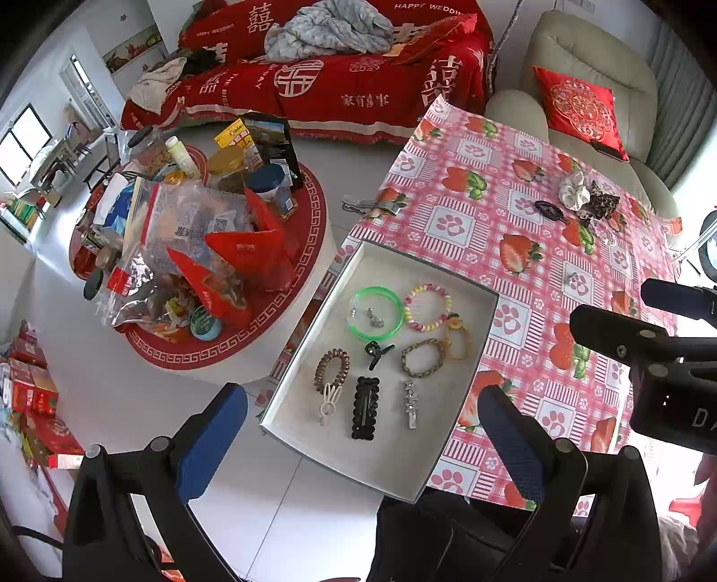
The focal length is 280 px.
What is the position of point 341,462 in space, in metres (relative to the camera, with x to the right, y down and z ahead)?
(-0.026, 0.196, 0.307)

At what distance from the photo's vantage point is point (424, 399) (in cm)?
33.0

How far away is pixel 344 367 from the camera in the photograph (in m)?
0.344

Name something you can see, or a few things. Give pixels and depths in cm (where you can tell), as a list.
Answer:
- bead bracelet (428, 307)
- braided band (422, 357)
- red-covered sofa (332, 76): 93.7 cm
- green bangle (375, 312)
- black clip (365, 408): 32.3 cm
- round white side table (309, 287)

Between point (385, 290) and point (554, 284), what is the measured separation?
0.947 feet

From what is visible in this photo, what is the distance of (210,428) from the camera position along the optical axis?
0.256 ft

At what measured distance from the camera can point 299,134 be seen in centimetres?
128.3

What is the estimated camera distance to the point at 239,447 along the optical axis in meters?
0.820

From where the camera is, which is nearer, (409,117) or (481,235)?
(481,235)

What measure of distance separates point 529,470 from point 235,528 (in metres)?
1.132

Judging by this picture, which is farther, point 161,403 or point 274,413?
point 161,403

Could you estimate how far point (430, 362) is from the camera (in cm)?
34.7

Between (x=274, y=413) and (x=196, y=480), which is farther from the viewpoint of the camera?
(x=274, y=413)

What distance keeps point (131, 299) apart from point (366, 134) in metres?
1.204

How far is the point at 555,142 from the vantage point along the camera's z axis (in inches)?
26.94

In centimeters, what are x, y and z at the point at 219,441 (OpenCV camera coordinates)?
(-5.2, 5.0, 8.3)

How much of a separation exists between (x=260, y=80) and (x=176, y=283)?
4.101 ft

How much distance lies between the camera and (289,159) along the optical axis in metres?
0.640
